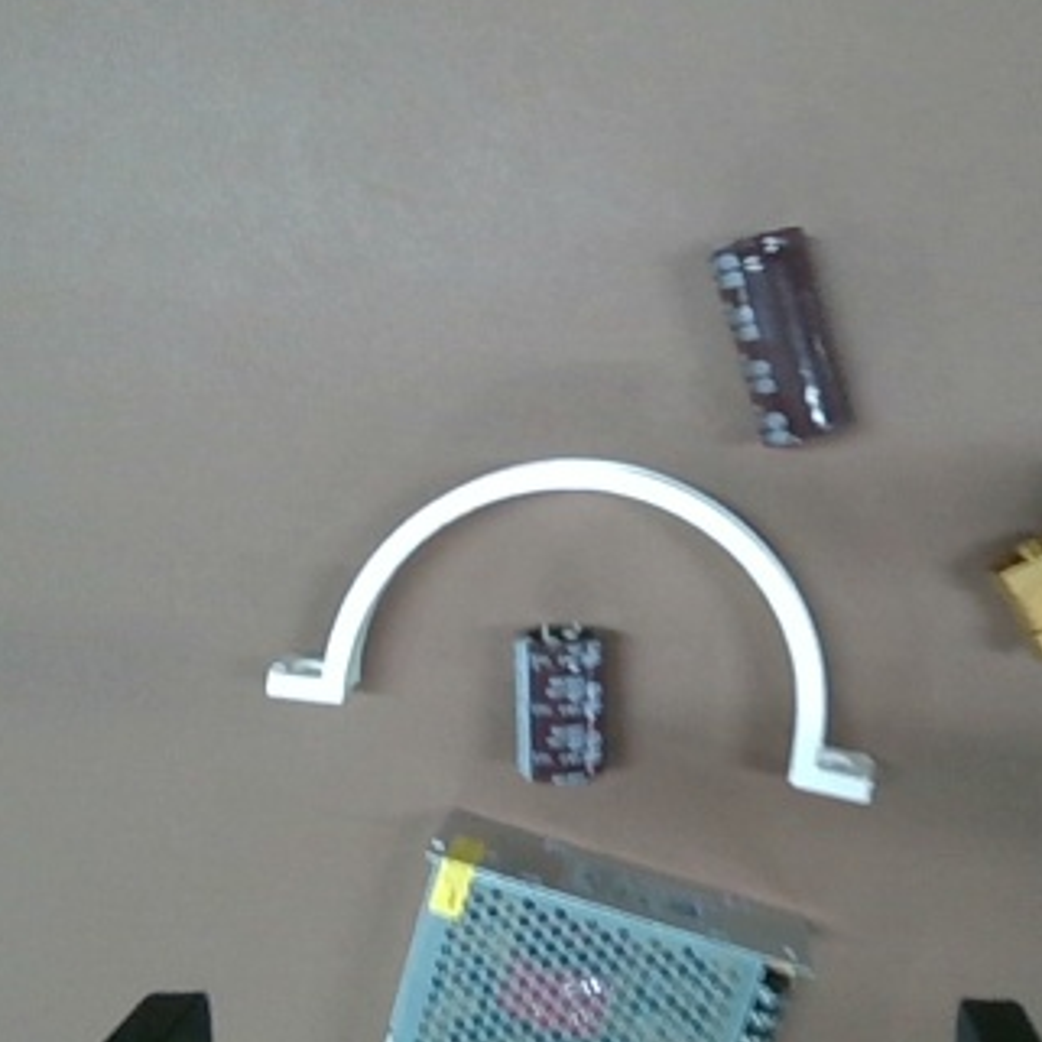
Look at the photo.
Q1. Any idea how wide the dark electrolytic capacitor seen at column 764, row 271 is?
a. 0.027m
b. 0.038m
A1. a. 0.027m

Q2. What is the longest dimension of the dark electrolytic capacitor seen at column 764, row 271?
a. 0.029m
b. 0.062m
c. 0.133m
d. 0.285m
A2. b. 0.062m

